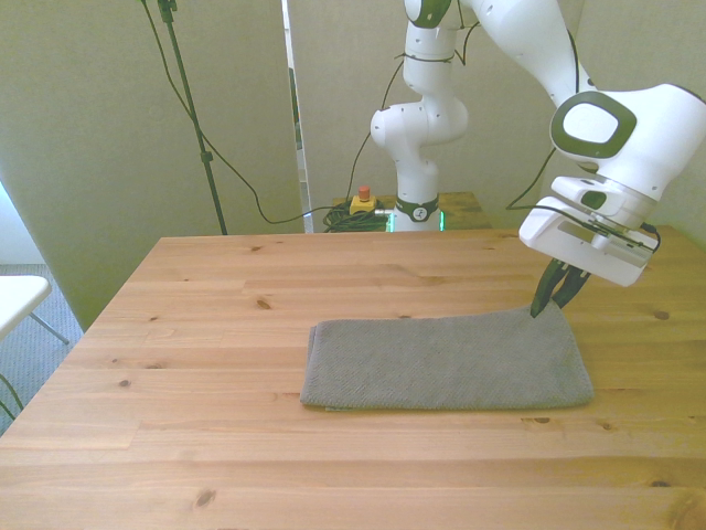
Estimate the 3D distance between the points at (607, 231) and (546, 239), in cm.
8.0
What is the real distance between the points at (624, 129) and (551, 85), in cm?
21.1
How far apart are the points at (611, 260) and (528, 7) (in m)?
0.393
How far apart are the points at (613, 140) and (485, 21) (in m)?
0.291
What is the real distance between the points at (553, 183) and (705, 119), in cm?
18.1
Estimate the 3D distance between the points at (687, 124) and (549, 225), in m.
0.193
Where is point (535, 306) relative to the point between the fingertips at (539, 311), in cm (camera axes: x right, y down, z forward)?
-1.1, -0.9, -1.0
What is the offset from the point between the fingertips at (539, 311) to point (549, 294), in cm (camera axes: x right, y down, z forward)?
0.4, -2.9, -2.6
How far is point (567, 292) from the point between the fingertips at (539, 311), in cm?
5.1
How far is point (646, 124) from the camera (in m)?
0.552
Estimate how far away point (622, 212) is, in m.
0.572
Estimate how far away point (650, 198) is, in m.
0.564
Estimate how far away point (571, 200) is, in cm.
57.6
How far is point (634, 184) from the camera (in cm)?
56.1
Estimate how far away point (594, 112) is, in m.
0.580
